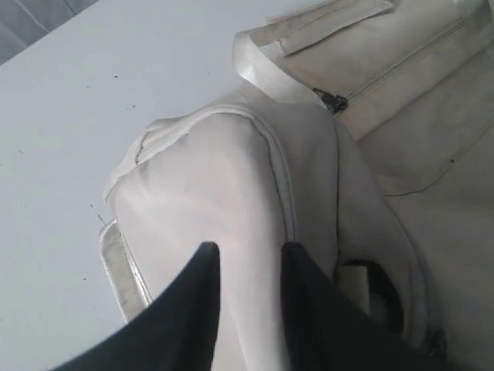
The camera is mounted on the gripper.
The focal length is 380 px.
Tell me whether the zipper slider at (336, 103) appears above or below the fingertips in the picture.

Above.

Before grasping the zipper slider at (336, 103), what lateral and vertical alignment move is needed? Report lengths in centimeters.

Right 7.9 cm, up 0.7 cm.

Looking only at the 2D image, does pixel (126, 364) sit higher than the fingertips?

No.

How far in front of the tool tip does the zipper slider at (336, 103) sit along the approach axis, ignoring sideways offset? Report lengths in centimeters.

Approx. 23.4 cm.

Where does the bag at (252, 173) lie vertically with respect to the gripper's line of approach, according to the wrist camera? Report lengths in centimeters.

Up 1.3 cm.

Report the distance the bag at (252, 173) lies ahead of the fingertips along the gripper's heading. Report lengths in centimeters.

Approx. 4.9 cm.

